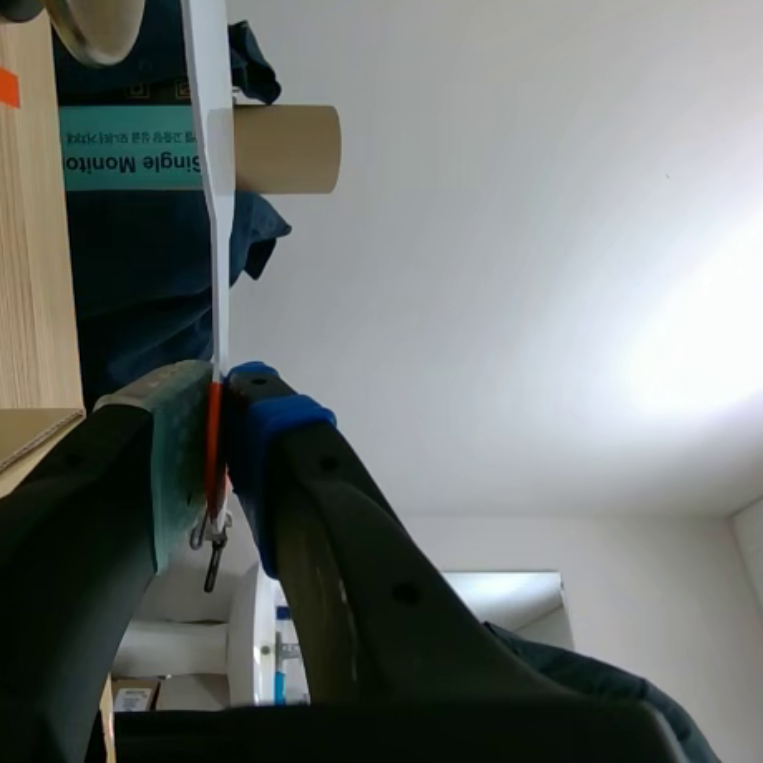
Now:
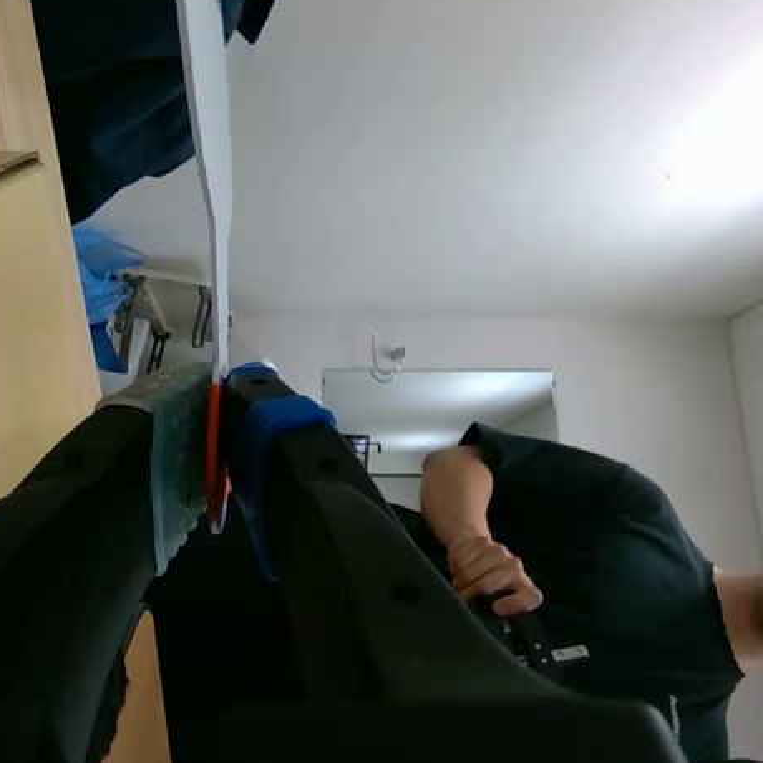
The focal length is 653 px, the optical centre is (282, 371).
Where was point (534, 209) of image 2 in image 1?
[522, 413]
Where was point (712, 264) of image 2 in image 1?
[702, 463]
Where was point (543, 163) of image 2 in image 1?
[525, 371]
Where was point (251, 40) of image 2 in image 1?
[255, 277]
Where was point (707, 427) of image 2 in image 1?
[729, 633]
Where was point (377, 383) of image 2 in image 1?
hidden
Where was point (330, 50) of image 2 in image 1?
[324, 277]
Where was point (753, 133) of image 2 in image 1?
[714, 344]
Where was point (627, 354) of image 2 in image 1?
[633, 554]
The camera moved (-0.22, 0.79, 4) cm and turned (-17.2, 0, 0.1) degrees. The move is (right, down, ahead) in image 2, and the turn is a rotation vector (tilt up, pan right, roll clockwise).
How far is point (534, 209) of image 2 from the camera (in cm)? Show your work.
In image 1: (522, 413)
Lens distortion: small
Without the rotation = (522, 413) rotated by (17.2, 0, -0.1) degrees = (528, 214)
Parallax in x = 528 - 534 = -6 px, too small to triangulate
Estimated depth ≈ 170.9 cm
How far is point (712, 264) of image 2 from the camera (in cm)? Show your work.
In image 1: (702, 463)
Lens distortion: small
Without the rotation = (702, 463) rotated by (17.2, 0, -0.1) degrees = (703, 265)
Parallax in x = 703 - 712 = -9 px, too small to triangulate
Estimated depth ≈ 196.0 cm
